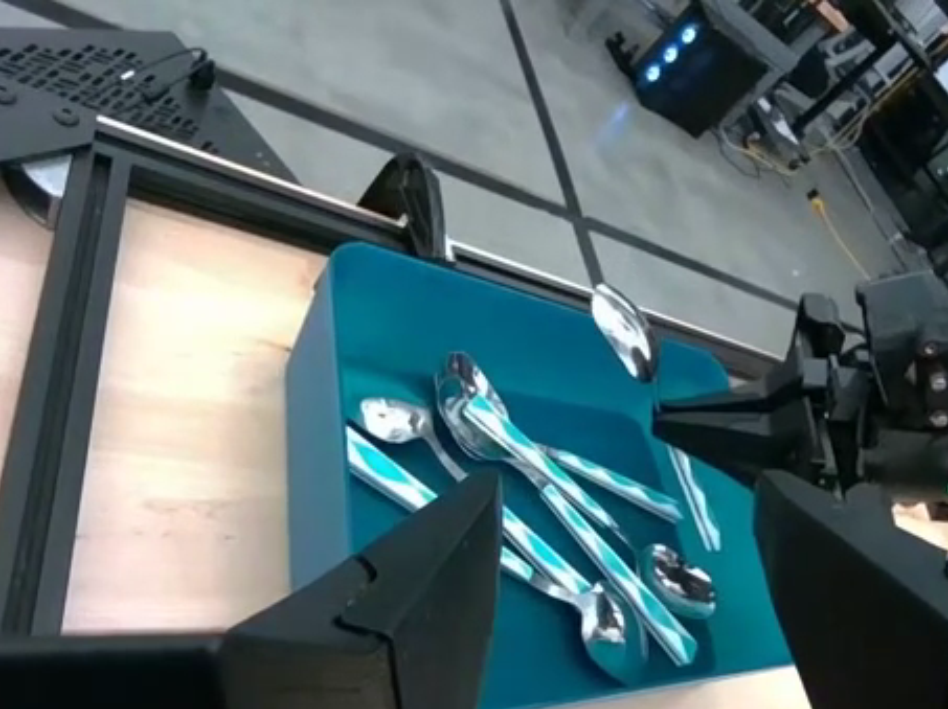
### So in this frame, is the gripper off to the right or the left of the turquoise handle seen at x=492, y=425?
right

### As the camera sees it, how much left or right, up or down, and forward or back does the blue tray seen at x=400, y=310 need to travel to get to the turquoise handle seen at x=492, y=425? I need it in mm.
right 41, then down 55, then forward 20

